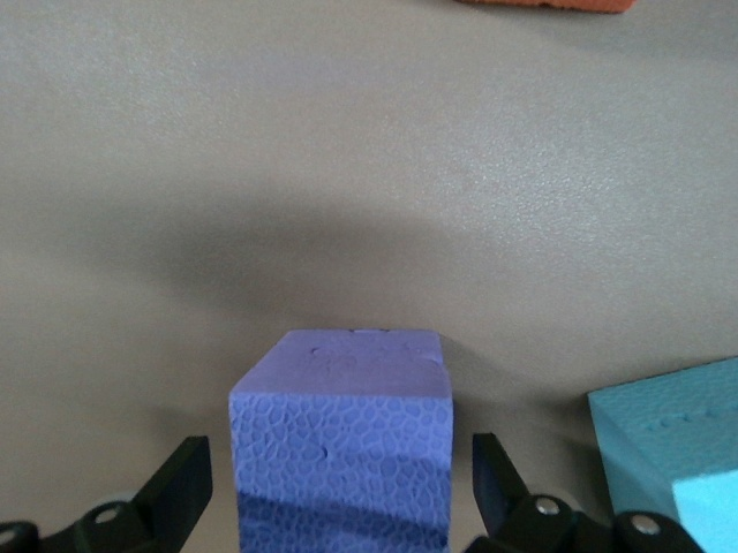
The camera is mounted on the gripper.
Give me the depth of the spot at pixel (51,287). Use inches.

About 7.1 in.

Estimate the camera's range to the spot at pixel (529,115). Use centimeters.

About 15.4 cm.

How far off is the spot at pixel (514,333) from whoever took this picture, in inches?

About 6.5 in.

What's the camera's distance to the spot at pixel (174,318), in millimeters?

About 177 mm.

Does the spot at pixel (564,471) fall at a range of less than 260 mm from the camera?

Yes.

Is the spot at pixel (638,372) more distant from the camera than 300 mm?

No.

